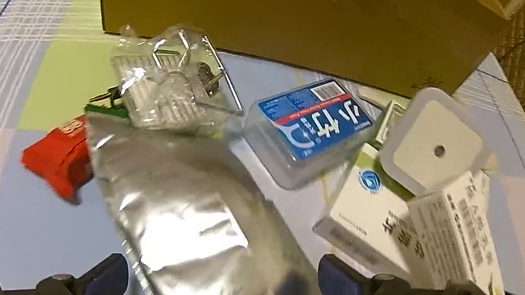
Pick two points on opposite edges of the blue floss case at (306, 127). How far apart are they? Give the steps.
Real size ≈ 6.4 cm
Opposite edges: (282, 93), (334, 166)
Size in the image = √((334 − 282)² + (166 − 93)²) = 90 px
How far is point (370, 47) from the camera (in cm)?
26.9
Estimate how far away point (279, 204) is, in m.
0.233
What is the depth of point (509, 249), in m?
0.262
